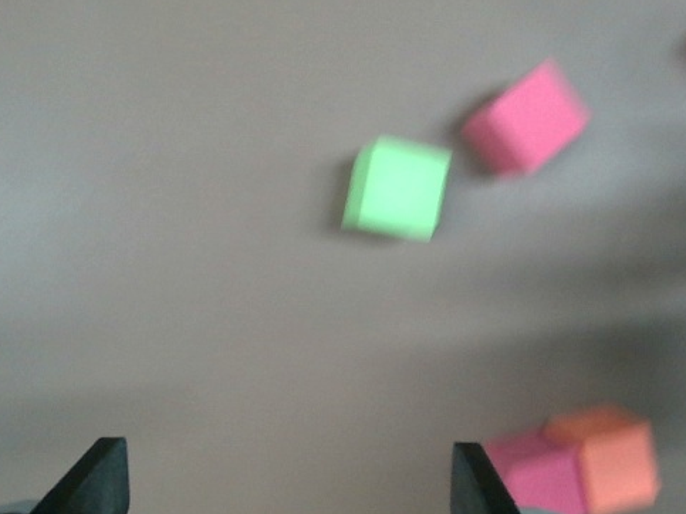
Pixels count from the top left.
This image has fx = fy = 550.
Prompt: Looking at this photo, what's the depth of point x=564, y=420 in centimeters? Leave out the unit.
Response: 51.5

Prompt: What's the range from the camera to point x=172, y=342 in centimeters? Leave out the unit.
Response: 45.8

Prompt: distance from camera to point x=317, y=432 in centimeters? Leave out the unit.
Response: 48.0

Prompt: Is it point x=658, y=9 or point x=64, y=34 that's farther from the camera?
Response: point x=658, y=9

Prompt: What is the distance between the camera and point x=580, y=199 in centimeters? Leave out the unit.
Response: 51.2

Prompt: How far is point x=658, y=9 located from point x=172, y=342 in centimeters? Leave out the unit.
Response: 53.4

